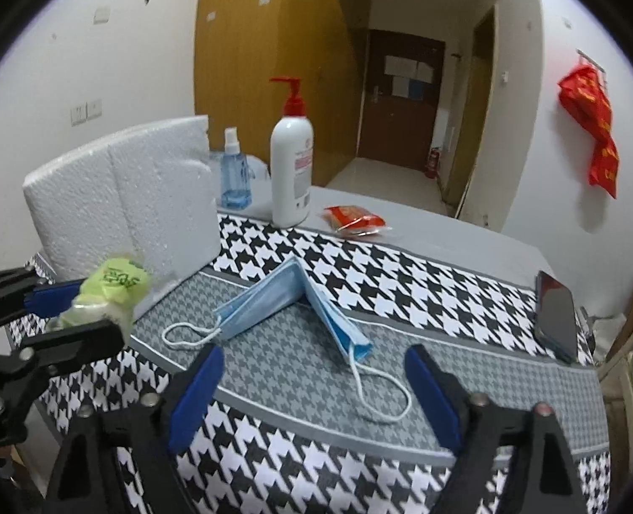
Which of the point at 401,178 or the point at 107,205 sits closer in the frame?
the point at 107,205

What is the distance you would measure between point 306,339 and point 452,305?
16.0cm

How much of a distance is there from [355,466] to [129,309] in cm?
16.0

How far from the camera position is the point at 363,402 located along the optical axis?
150 mm

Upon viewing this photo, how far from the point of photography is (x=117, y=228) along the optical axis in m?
0.158

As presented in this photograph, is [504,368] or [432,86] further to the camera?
[432,86]

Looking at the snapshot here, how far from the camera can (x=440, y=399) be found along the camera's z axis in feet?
0.218

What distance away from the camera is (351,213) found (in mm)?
343

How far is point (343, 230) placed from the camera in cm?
32.2

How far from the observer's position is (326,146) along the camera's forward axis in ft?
7.385

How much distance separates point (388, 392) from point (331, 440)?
2.22 inches

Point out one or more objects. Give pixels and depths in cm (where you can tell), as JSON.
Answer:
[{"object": "black phone", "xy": [556, 318]}, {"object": "red snack packet", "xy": [354, 221], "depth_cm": 32.1}, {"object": "small blue spray bottle", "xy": [233, 174], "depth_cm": 36.2}, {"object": "folded blue face mask", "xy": [274, 292], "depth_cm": 21.0}, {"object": "white pump bottle", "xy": [292, 166], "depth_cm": 29.7}, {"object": "foam box", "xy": [123, 212], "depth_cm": 16.0}]

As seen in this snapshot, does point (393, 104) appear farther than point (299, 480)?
Yes

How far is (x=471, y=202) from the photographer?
5.277 ft

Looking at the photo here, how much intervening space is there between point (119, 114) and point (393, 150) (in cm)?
339.4

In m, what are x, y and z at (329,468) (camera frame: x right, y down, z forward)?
(0.009, 0.130, 0.120)

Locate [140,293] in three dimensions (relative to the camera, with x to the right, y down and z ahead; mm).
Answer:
(-88, 17, 107)

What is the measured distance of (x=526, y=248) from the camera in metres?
0.368
